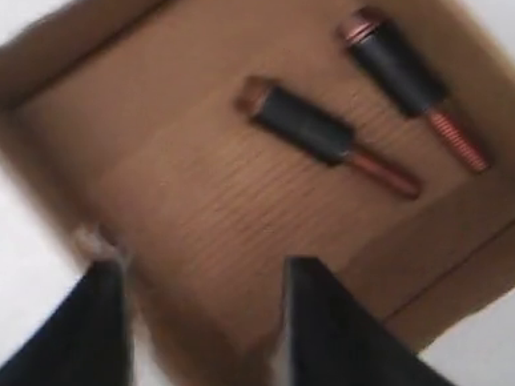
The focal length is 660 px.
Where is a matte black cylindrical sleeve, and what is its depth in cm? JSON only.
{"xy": [383, 53], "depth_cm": 25.1}
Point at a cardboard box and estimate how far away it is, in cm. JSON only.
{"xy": [103, 107], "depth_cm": 25.1}
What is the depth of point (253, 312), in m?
0.251
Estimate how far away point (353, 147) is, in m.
0.249
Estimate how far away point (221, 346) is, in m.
0.250
